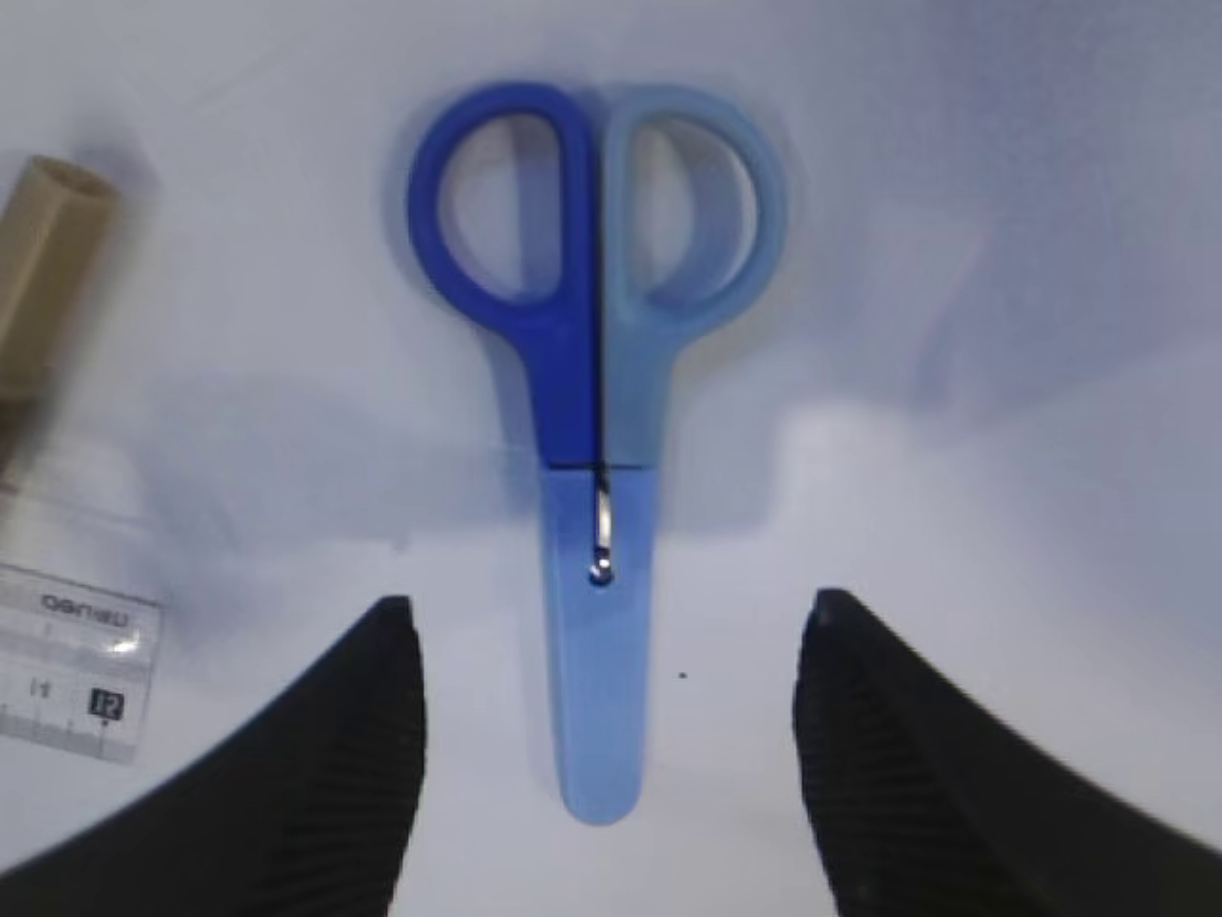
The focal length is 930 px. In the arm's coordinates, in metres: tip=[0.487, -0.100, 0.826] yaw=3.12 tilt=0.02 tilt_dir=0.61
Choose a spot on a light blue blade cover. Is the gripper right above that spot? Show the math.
Light blue blade cover: pixel (600, 688)
Going straight down, the gripper lands at: (605, 511)
Gap right in the image ≈ 0.000 m
Gap up in the image ≈ -0.033 m
Image right, in the arm's axes = (cos(yaw), sin(yaw)) = (cos(3.12), sin(3.12)) = (-1.000, 0.022)
Image up, in the arm's axes = (-sin(yaw), cos(yaw)) = (-0.022, -1.000)
Move = gap right · image right + gap up · image up = 0.000 · (-1.000, 0.022) + (-0.033) · (-0.022, -1.000) = (0.001, 0.033) m
Goal = tip + move = (0.487, -0.100) + (0.001, 0.033) = (0.488, -0.067) m
Distance to move = √(0.001² + 0.033²) = 0.033 m
Lined up (within 0.02 m)? 0.033 ≥ 0.02, so no
